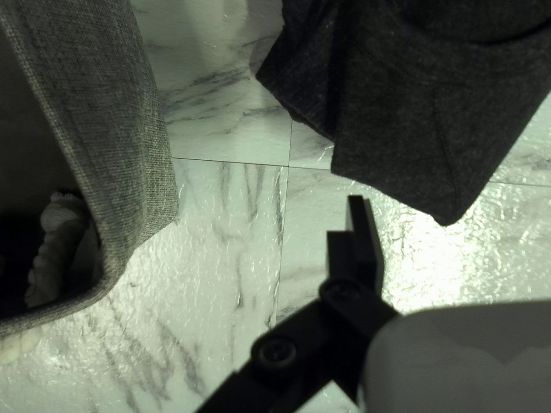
Point column 414, row 215 sits 31.9 cm from the camera.
Point column 390, row 31 sits 20.6 cm from the camera.
Point column 198, row 378 sits 34.4 cm from the camera.
Point column 445, row 377 sits 6.3 cm from the camera.
Point column 171, row 47 sits 28.5 cm from the camera.
Point column 376, row 99 sits 21.8 cm from the camera.
The range from the camera to point column 60, row 301 is 19.9 cm.
